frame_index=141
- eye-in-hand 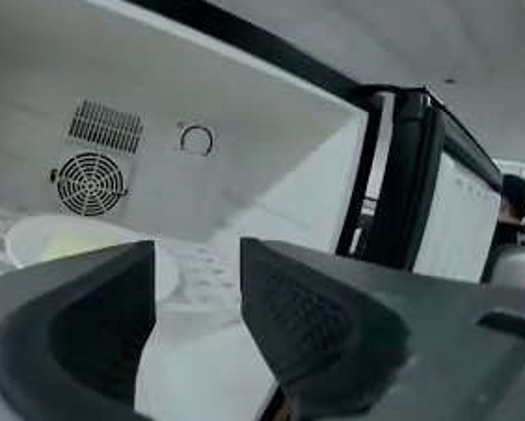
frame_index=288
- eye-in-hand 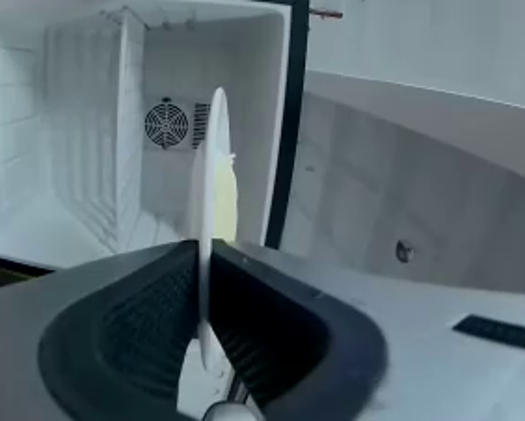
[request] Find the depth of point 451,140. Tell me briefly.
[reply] From the viewpoint of this photo, point 451,140 is 43.5 inches away.
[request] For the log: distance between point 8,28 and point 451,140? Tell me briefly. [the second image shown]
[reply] Point 8,28 and point 451,140 sit about 57.0 inches from each other.
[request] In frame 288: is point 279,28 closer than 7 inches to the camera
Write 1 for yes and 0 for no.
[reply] 0
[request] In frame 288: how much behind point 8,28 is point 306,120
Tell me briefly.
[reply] From the viewpoint, point 306,120 is farther than point 8,28 by approximately 195.8 inches.
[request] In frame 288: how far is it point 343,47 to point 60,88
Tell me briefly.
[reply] Measured in 3D, the distance from point 343,47 to point 60,88 is 187.7 inches.
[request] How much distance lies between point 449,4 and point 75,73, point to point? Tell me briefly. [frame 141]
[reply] Point 449,4 and point 75,73 sit about 163.6 inches from each other.
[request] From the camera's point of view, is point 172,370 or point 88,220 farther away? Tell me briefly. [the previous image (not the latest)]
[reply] From the camera's viewpoint, the farther of point 88,220 and point 172,370 is point 172,370.
